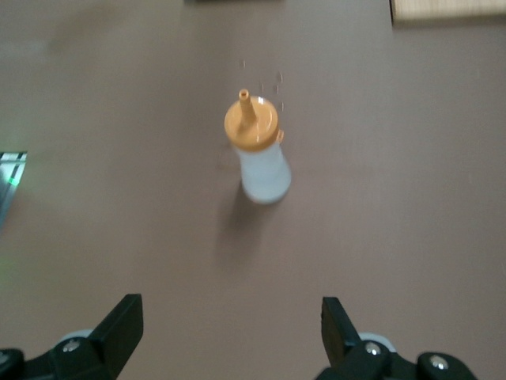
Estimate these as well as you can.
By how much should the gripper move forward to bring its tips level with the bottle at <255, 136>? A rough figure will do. 17 centimetres
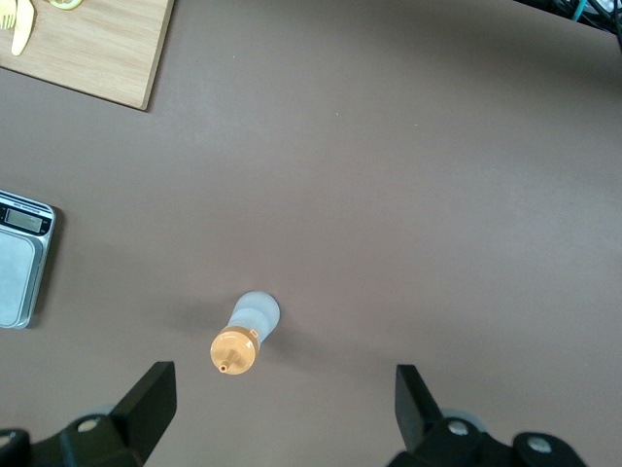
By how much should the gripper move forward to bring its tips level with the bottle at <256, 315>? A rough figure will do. 33 centimetres
